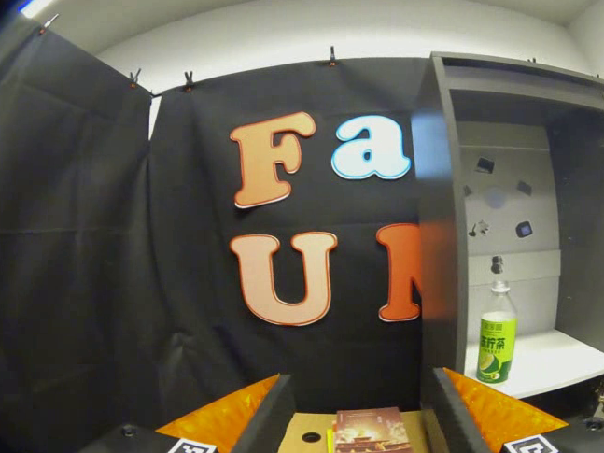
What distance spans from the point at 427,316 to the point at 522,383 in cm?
28.4

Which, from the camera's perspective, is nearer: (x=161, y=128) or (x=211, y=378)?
(x=211, y=378)

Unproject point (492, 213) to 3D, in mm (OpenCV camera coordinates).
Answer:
(464, -42, 625)

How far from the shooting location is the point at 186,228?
982mm

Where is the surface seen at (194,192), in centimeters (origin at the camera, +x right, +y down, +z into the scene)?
(-38.0, -13.4, 99.6)

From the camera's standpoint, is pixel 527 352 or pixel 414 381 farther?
pixel 414 381

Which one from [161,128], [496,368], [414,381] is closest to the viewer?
[496,368]

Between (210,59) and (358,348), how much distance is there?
1460mm

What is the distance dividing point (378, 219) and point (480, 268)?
0.343m

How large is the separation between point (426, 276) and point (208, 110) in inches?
39.34

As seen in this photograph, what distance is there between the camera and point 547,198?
1.924 feet

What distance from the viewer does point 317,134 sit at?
0.940m

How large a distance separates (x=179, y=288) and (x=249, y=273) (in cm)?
26.0

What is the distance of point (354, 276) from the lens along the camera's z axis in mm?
844

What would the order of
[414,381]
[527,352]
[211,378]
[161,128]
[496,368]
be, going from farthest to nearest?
[161,128] → [211,378] → [414,381] → [527,352] → [496,368]

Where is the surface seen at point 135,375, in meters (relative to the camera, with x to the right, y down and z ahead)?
(-0.511, 0.466, 0.664)

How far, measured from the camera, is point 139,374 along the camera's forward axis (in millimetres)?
683

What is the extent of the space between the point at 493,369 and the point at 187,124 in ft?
4.127

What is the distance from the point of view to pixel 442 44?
102.3cm

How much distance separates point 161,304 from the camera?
88.7 centimetres

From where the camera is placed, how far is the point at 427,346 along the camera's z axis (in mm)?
585

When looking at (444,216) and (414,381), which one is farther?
(414,381)

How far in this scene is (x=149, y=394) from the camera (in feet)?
2.219
